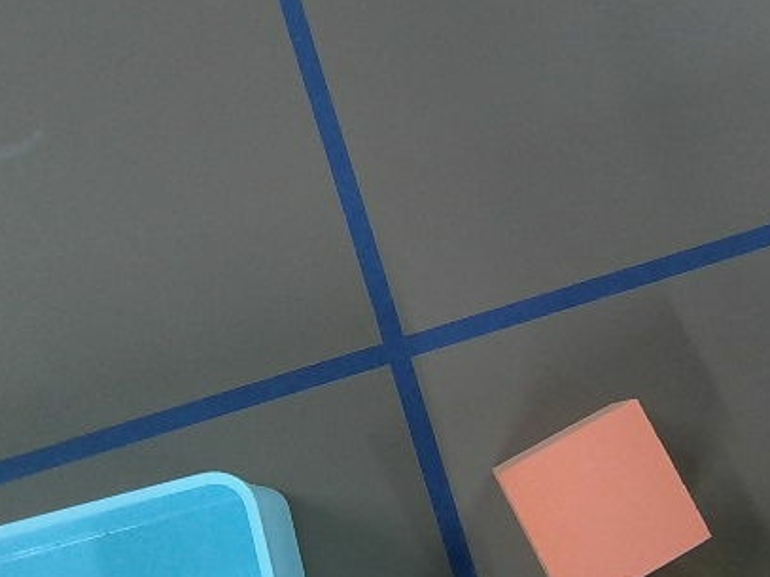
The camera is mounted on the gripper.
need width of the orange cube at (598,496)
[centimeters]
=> 6.3
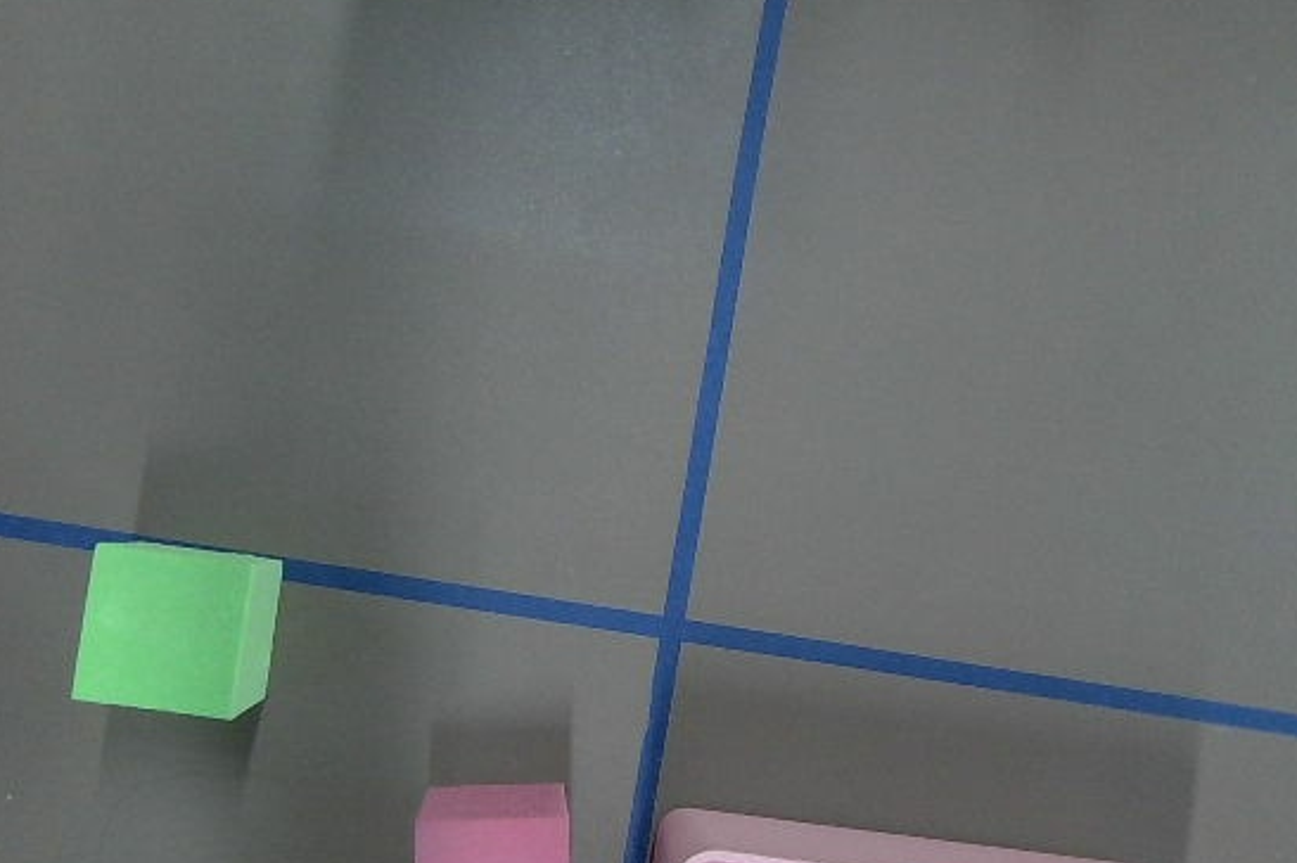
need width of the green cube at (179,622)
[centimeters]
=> 7.1
